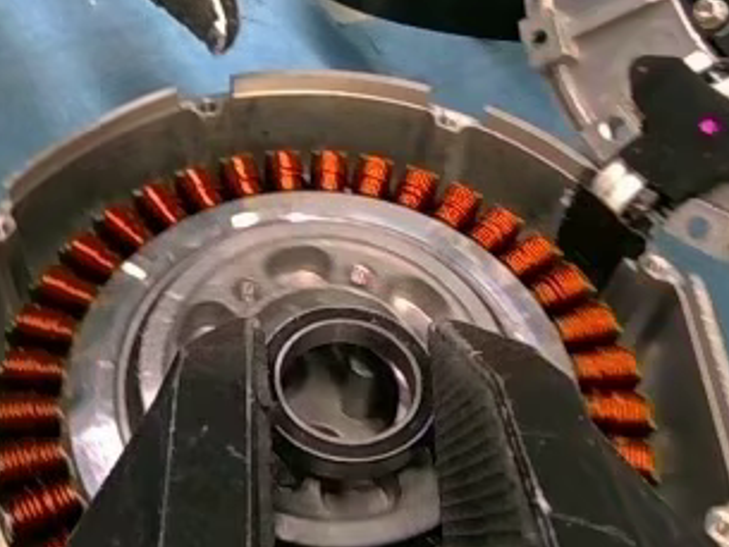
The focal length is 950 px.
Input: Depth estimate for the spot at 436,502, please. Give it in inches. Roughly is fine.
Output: 4 inches.
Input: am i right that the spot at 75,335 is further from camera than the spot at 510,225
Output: No.
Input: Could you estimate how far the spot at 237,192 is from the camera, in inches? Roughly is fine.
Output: 5 inches.
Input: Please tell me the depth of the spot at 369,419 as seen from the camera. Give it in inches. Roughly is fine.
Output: 4 inches.
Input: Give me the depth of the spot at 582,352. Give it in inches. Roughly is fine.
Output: 5 inches.
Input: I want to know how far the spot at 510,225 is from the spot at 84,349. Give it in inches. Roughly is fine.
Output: 2 inches.
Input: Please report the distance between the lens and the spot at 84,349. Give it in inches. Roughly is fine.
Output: 4 inches.
